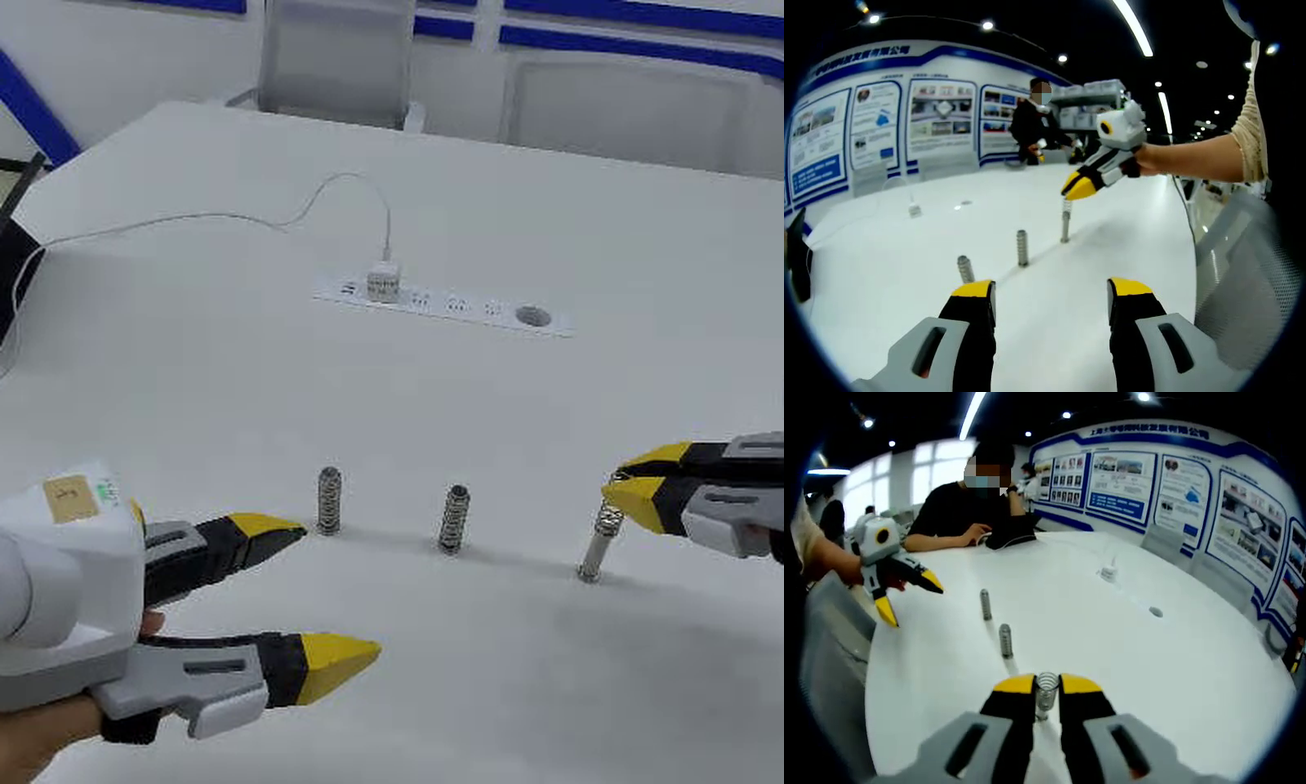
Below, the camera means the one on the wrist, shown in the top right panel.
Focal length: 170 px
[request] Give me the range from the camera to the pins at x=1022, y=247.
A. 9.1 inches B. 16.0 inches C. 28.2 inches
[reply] A.
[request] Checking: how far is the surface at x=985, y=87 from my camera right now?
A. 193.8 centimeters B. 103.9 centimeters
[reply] A.
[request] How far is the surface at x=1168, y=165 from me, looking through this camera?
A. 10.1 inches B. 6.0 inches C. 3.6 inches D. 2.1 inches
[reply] A.
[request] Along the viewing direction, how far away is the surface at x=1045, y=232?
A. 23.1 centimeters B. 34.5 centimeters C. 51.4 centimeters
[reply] B.
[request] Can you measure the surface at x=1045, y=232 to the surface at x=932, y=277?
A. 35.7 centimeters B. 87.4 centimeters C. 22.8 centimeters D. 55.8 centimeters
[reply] C.
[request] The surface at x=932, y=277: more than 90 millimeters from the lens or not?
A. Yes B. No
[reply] A.
